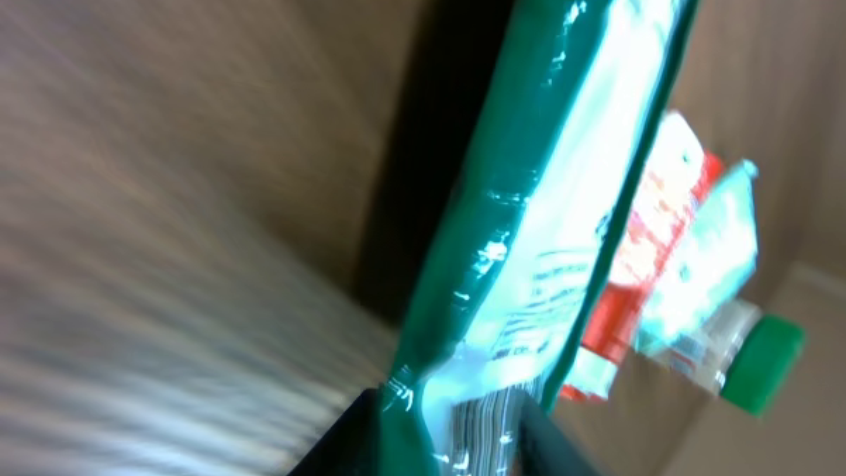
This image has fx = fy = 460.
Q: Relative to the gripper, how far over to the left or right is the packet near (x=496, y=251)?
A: Right: 1.0 cm.
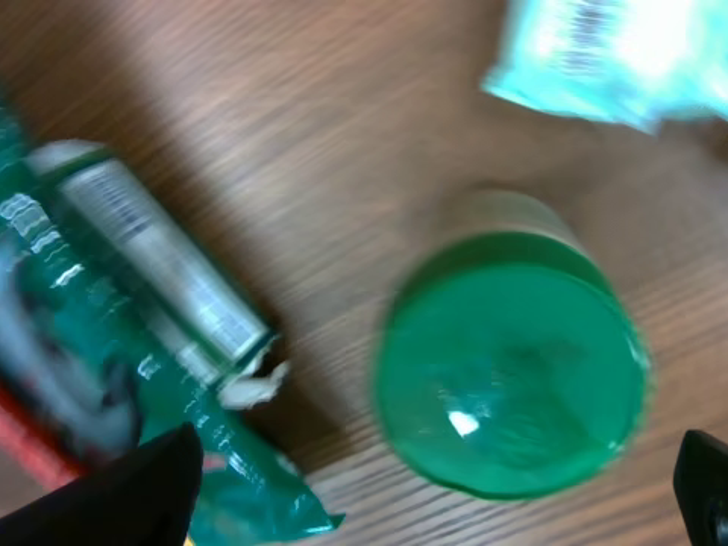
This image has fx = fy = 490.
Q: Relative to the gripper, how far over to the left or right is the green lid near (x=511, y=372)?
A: Right: 1.6 cm.
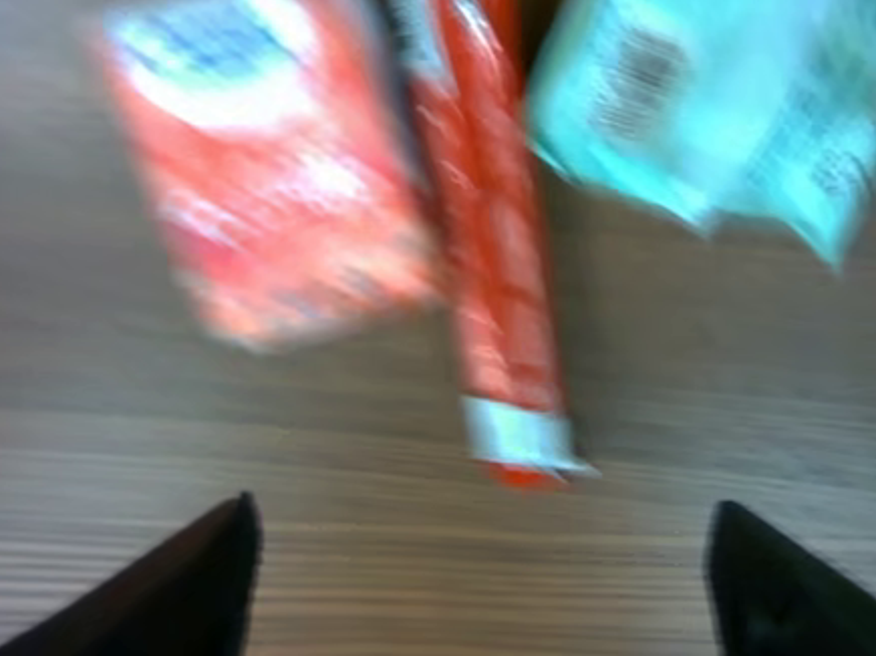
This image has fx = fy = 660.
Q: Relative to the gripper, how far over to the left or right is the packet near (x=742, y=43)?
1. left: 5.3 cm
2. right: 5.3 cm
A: 2
